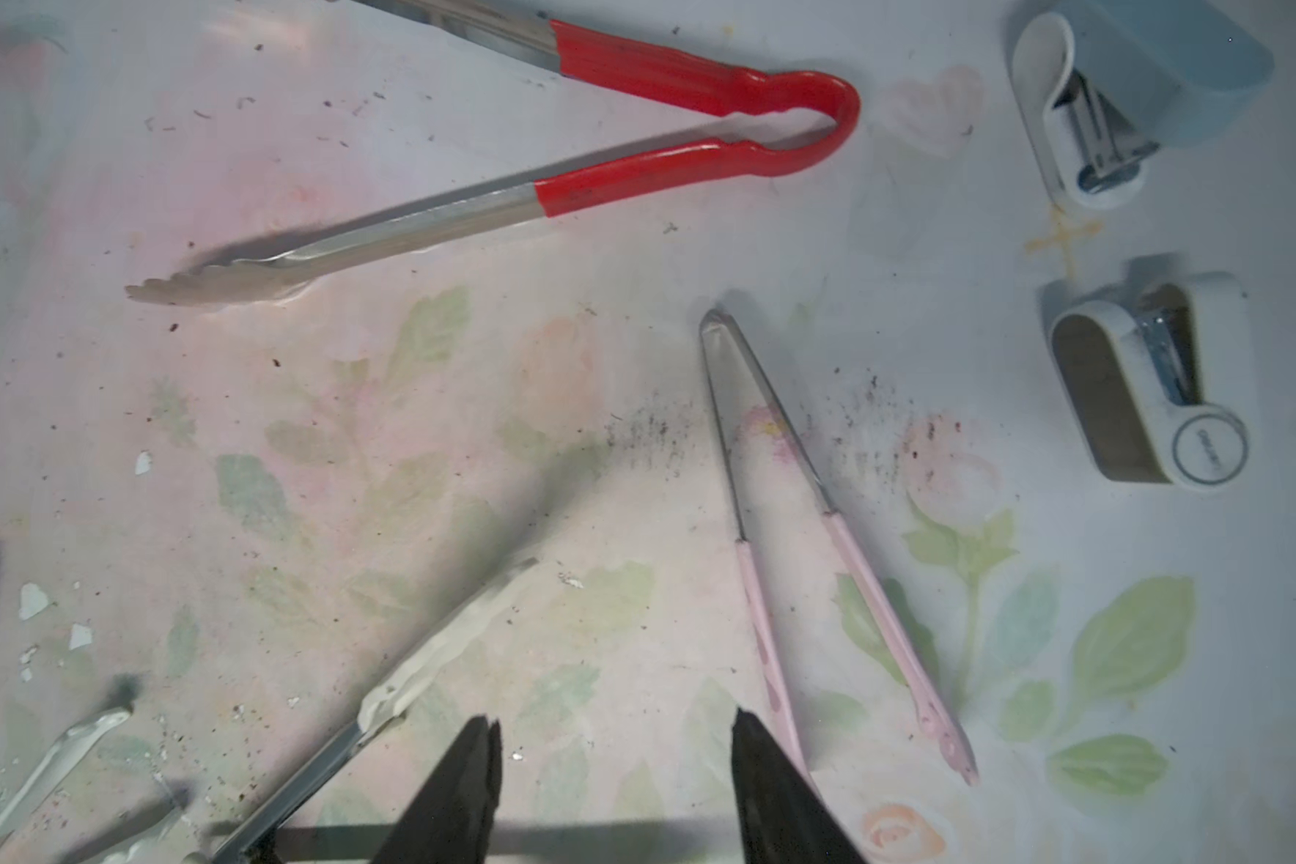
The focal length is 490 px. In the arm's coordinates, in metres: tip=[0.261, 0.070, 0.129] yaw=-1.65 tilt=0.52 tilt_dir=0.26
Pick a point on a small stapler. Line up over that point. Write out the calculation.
Small stapler: at (1157, 365)
Where the gripper would land: (653, 585)
Error right in the picture ≈ 0.170 m
Error up in the picture ≈ 0.082 m
Picture right, in the arm's axes = (cos(yaw), sin(yaw)) = (cos(-1.65), sin(-1.65)) = (-0.079, -0.997)
Picture up, in the arm's axes = (-sin(yaw), cos(yaw)) = (0.997, -0.079)
Move = error right × picture right + error up × picture up = 0.170 × (-0.079, -0.997) + 0.082 × (0.997, -0.079) = (0.068, -0.176) m
Goal = tip + move = (0.261, 0.070) + (0.068, -0.176) = (0.329, -0.106) m
Distance to move = √(0.068² + (-0.176)²) = 0.189 m
Already lined up (within 0.02 m)? 0.189 ≥ 0.02, so no
